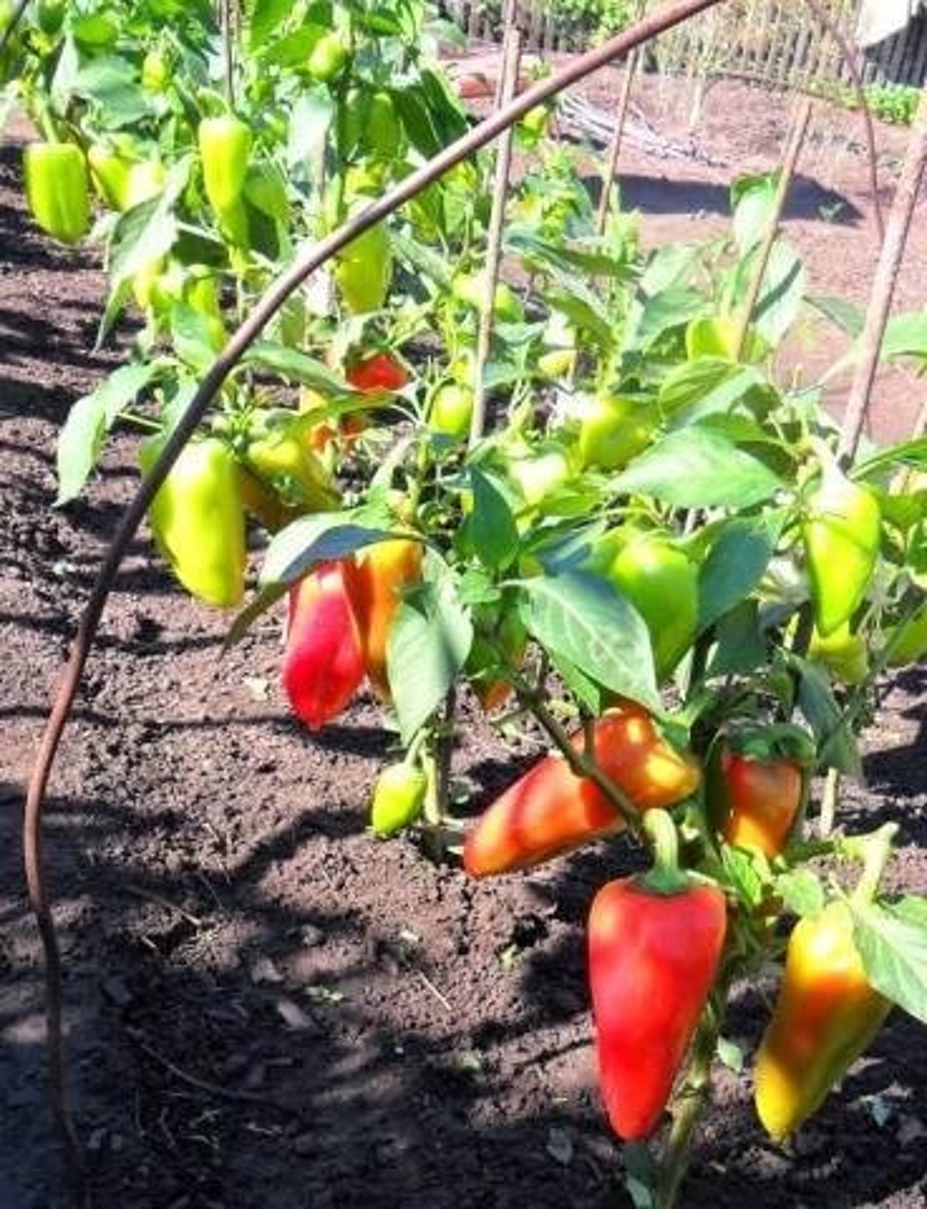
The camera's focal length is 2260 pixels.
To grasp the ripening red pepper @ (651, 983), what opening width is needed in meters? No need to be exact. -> 0.06
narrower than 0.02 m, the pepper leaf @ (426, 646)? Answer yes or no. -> no
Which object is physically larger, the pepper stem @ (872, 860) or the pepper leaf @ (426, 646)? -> pepper leaf
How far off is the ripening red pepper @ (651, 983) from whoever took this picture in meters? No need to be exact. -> 1.13
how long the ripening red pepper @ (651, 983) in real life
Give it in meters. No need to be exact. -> 0.16
